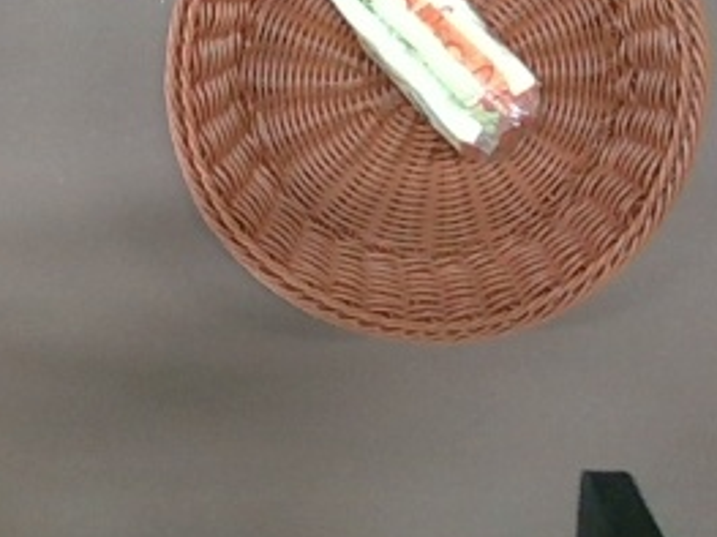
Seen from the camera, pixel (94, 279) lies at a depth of 653 mm.
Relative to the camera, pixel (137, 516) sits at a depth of 700 mm.
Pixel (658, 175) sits 580 mm from the camera.
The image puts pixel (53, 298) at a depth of 657 mm.
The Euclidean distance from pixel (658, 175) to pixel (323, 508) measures 300 mm.
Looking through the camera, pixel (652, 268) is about 648 mm away.
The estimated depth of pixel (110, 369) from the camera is 670 mm.
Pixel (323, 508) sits 697 mm from the camera.
